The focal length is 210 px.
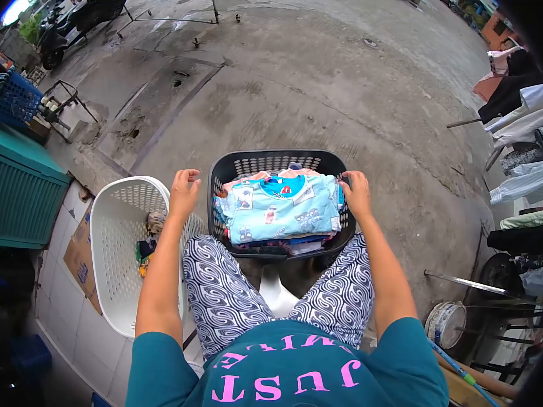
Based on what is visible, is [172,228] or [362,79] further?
[362,79]

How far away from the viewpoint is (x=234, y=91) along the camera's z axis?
1155 millimetres

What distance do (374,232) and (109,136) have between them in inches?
59.60

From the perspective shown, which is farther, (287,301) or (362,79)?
(362,79)

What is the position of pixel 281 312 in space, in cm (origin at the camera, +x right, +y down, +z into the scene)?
(3.2, 28.5, 49.4)

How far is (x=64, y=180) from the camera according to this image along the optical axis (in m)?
0.848

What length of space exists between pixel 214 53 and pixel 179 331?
1.719 meters

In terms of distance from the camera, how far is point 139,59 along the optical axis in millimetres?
1252

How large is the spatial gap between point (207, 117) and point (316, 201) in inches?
33.60

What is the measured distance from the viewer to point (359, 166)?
107.7cm

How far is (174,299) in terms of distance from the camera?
0.316 metres

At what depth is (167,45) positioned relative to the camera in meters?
1.310

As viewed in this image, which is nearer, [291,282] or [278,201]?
[278,201]

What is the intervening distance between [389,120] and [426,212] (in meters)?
0.652

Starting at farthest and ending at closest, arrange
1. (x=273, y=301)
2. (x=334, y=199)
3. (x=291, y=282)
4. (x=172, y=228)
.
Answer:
1. (x=291, y=282)
2. (x=334, y=199)
3. (x=273, y=301)
4. (x=172, y=228)

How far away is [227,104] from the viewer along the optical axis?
1.132 m

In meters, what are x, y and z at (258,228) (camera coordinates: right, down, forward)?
(-0.035, 0.066, 0.542)

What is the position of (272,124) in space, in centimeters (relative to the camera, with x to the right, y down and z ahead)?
(0.8, -43.8, 110.6)

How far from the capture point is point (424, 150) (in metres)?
1.152

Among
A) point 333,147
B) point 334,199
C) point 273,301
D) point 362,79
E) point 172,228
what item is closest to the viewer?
point 172,228

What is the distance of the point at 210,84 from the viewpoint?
116.5 cm

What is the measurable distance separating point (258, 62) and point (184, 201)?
1324 mm

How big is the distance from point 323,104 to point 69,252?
1847 mm
